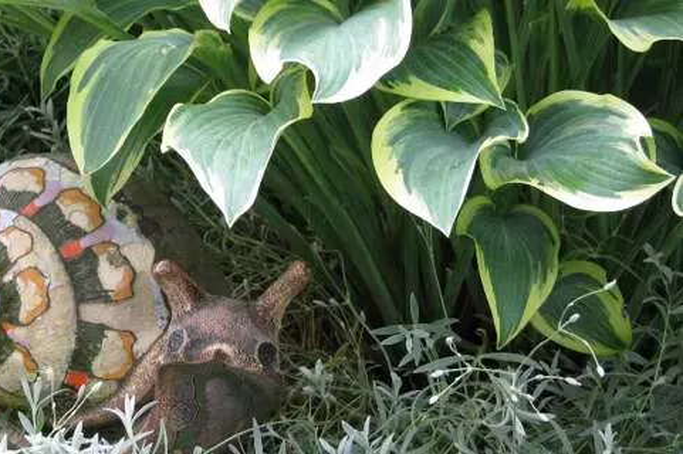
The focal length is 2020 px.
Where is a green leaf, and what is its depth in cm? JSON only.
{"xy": [581, 153], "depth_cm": 163.6}
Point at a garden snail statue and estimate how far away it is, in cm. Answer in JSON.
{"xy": [93, 311], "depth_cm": 181.7}
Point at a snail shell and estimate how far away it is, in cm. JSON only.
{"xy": [39, 284], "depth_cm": 182.8}
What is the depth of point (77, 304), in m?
1.821
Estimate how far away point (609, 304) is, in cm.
180.8
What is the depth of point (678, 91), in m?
1.917
